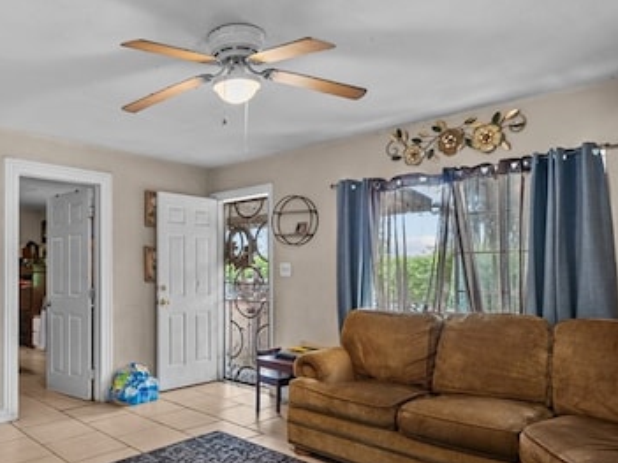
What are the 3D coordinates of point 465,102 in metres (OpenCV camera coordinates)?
(1.06, -0.90, 3.82)

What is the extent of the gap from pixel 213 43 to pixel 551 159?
2419 millimetres

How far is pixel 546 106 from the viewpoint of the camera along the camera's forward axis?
3.73m

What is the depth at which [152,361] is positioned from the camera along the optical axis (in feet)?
15.4

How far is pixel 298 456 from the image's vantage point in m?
3.22

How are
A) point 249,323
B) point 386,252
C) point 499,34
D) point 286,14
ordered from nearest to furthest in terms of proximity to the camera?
point 286,14
point 499,34
point 386,252
point 249,323

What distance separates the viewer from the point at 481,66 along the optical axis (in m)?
3.16

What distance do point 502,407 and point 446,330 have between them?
728 mm

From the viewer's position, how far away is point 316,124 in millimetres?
4094

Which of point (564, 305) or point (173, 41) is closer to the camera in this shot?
point (173, 41)

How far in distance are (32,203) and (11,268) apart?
397 cm

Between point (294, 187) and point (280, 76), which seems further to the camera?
point (294, 187)

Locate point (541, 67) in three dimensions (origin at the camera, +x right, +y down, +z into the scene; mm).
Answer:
(1306, -942, 3253)

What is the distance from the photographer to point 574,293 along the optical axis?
11.5 feet

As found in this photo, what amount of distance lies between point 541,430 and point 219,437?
82.3 inches

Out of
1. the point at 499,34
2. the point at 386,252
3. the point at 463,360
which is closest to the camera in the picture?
the point at 499,34

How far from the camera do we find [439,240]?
13.2 ft

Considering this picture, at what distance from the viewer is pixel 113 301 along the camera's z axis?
4370mm

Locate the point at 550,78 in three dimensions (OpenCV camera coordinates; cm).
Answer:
(143, -93, 344)

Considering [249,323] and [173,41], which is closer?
[173,41]

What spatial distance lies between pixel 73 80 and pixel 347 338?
8.87ft

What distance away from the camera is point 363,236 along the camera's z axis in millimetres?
4331

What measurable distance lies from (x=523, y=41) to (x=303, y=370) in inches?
92.0
